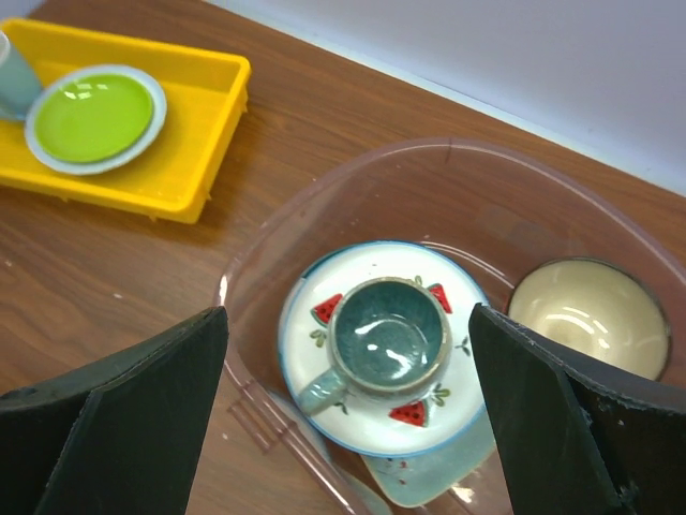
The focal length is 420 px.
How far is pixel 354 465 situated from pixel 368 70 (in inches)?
21.51

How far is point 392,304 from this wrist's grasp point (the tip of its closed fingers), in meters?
0.21

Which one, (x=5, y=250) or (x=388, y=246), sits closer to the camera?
(x=388, y=246)

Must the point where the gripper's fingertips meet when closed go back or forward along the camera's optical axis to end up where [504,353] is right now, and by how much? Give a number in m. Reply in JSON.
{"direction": "back", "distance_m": 0.034}

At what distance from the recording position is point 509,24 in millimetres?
518

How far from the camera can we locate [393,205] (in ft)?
1.48

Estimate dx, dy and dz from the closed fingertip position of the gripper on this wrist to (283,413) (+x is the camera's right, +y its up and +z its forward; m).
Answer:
(-0.048, -0.090, 0.154)

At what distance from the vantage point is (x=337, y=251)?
1.465ft

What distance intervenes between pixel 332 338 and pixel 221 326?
19.2cm

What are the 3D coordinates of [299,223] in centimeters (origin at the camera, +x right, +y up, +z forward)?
(-4.8, 3.7, 38.9)

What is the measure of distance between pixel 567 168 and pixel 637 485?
0.59 metres

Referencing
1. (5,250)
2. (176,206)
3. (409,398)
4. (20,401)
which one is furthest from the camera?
(5,250)

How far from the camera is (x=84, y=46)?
23.37 inches

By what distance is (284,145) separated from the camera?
58.7 centimetres

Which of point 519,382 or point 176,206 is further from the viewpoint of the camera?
point 176,206

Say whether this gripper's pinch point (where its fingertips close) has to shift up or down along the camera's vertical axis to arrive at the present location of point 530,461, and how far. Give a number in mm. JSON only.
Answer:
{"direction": "down", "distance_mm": 29}

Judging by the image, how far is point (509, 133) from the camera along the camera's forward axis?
59.9 centimetres

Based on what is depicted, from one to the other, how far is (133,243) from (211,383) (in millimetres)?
462

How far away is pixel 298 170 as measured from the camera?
0.57 meters

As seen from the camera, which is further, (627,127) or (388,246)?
(627,127)

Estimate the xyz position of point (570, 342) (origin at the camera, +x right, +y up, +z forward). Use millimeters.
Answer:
(208, -75, 397)

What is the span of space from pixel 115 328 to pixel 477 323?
0.47m

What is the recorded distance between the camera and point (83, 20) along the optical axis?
0.68m

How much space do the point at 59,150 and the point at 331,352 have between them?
461mm

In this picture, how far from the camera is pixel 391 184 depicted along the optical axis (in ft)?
1.38

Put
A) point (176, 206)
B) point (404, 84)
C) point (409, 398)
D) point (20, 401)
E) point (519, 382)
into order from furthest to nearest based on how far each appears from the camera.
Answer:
point (404, 84)
point (176, 206)
point (409, 398)
point (519, 382)
point (20, 401)

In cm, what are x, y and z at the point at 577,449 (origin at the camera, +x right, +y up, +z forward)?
(4.2, -3.5, 7.8)
